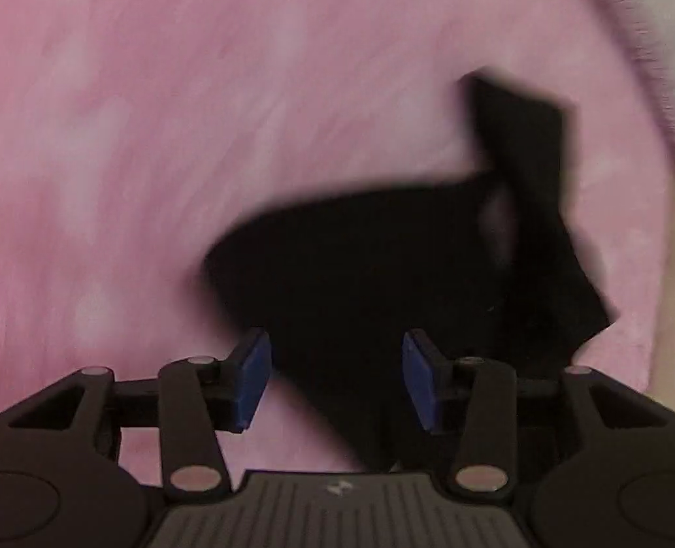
Q: Between pixel (464, 379) and the small black garment seen at (382, 260), how much farther out is the latter?
A: The gap is 0.179m.
Q: i need the depth for the pink rose-patterned blanket seen at (88, 66)
A: Somewhere near 0.171m.
Q: Please tell me the depth of pixel (172, 382) as seen from the camera.
A: Its depth is about 0.095m.
Q: Find the distance between pixel (170, 322) and the camera.
A: 0.208m from the camera.
